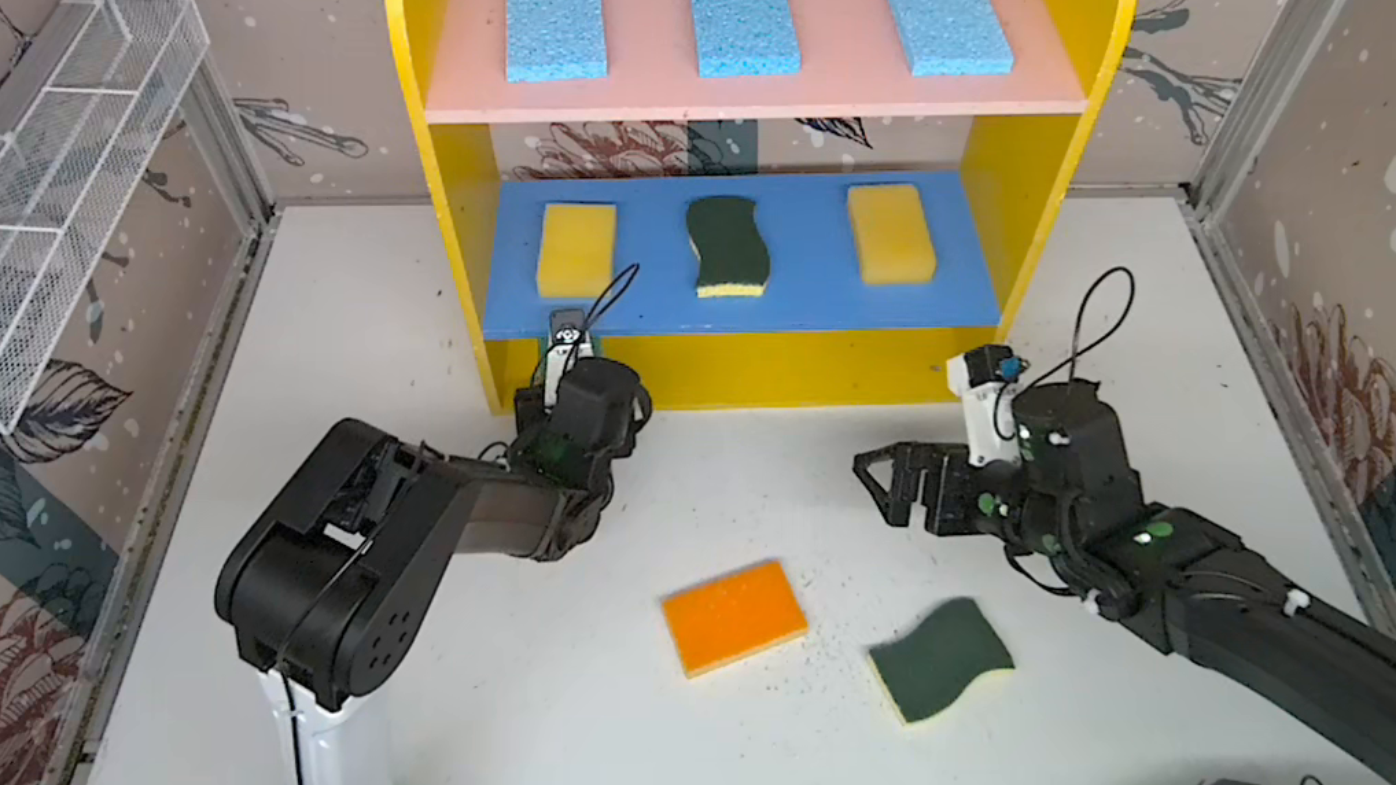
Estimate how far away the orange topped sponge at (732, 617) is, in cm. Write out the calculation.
Opposite edges: (671, 640), (794, 594)
True size ≈ 11.7 cm
Size in pixels = sqrt((794 - 671)^2 + (640 - 594)^2) = 131 px
Focal length ≈ 1000 px
Distance = focal length * true size / size in pixels = 1000 * 11.7 / 131 = 89.3 cm
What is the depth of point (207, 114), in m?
1.137
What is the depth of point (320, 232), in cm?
123.4
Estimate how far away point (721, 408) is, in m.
1.023
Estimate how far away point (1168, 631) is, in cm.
59.9
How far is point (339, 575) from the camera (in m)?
0.515
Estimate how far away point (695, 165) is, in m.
1.252
